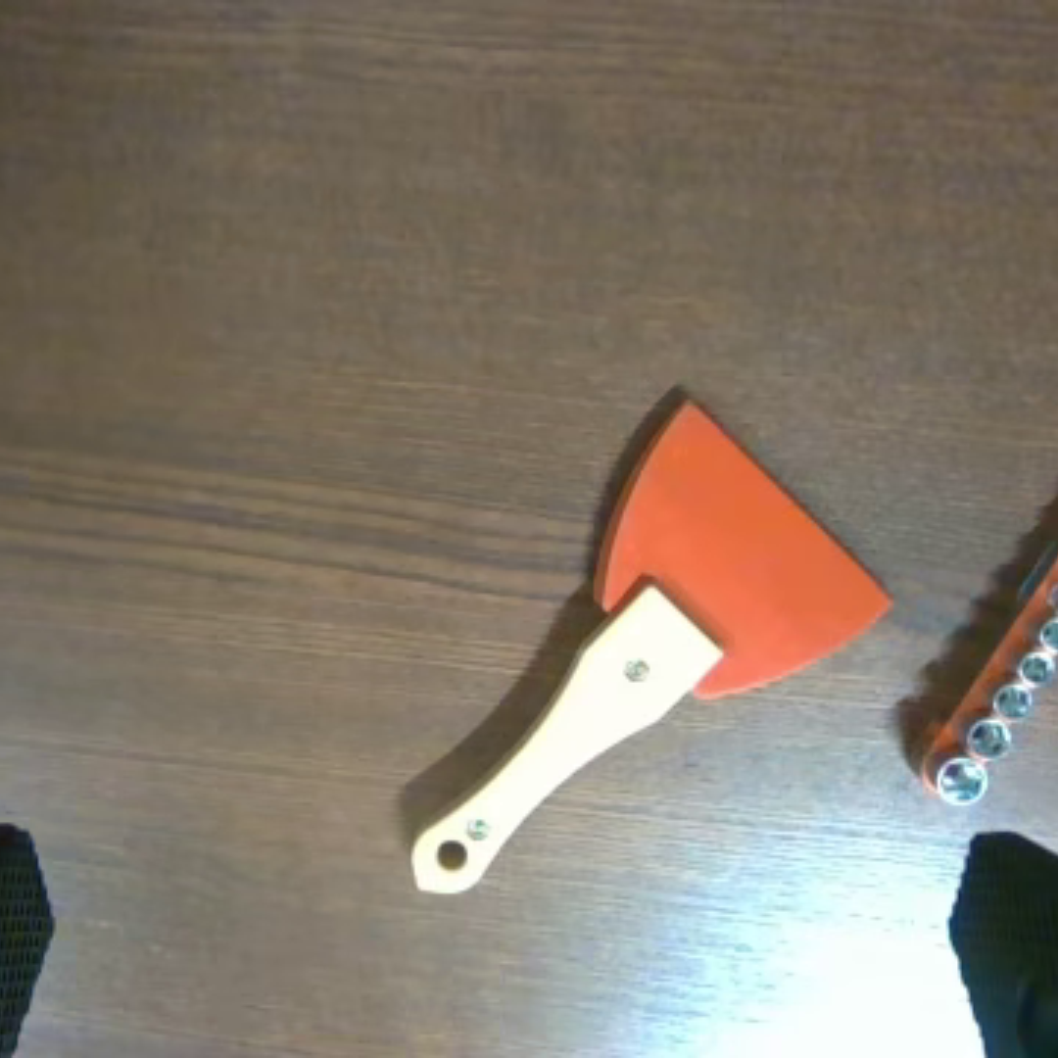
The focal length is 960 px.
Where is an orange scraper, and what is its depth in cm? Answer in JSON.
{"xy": [739, 592], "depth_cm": 31.8}
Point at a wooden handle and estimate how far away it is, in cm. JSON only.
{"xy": [648, 659], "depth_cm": 31.3}
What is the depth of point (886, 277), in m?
0.32
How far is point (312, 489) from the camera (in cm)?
33.0
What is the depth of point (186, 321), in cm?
32.9
